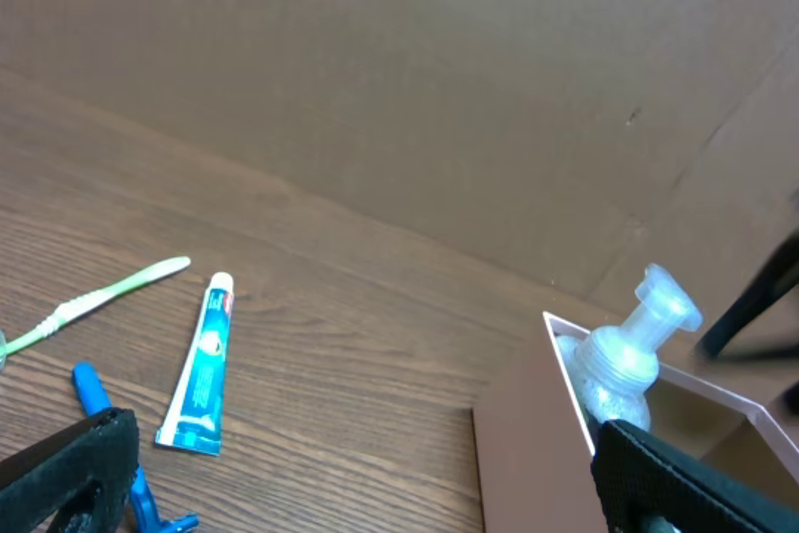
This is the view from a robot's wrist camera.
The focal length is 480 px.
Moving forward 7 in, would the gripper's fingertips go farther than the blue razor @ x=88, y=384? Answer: Yes.
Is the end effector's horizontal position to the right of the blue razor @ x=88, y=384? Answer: Yes.
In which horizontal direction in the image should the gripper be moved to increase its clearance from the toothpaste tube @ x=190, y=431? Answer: Right.
